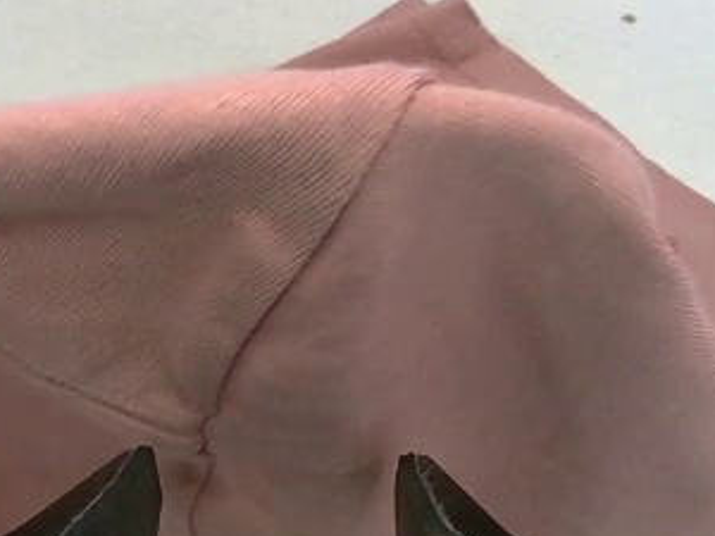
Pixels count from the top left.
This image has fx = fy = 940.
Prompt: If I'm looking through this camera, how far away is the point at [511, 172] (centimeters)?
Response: 13.4 cm.

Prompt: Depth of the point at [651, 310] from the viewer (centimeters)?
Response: 14.1 cm.

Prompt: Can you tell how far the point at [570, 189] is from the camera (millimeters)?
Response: 134 mm.

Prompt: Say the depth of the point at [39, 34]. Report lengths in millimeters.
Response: 522 mm.

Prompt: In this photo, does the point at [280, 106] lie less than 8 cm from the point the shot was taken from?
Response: No.

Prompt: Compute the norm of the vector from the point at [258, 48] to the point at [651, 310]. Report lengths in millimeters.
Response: 398 mm.

